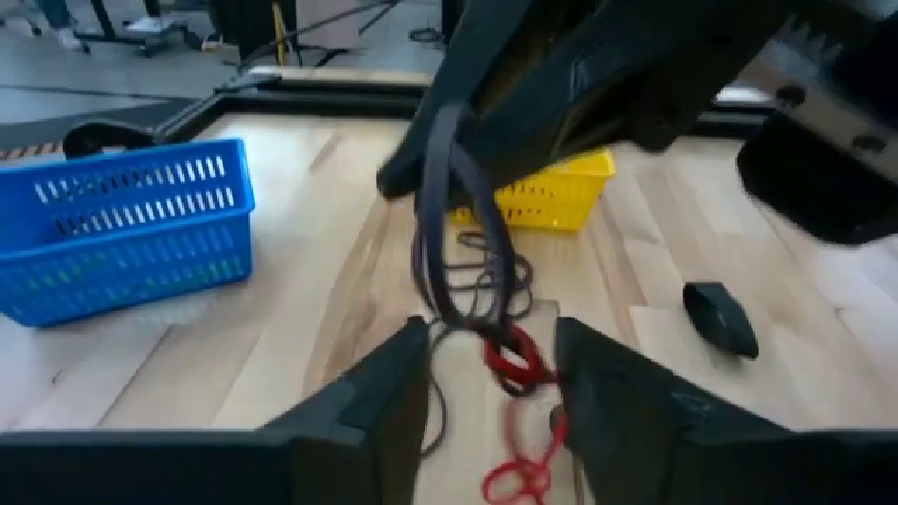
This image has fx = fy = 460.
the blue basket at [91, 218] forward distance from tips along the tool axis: 21.7 centimetres
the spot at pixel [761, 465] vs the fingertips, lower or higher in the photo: lower
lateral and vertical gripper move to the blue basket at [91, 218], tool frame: 27.1 centimetres to the left; 2.9 centimetres down
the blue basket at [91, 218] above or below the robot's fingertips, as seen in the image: above
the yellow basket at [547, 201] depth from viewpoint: 33.1 centimetres
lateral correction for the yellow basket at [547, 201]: right
